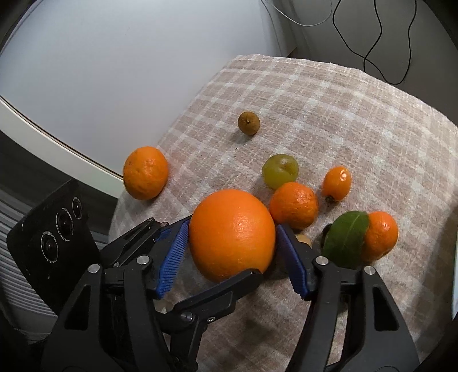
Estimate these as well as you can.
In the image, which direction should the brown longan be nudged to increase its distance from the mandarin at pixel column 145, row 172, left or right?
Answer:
right
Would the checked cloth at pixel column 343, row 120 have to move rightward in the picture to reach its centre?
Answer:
no
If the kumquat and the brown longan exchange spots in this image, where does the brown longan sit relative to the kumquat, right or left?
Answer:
right
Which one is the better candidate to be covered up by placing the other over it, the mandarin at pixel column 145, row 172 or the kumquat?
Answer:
the kumquat
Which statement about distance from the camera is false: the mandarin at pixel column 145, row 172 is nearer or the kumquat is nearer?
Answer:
the mandarin is nearer
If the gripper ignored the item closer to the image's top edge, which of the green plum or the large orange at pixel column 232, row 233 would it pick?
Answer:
the large orange
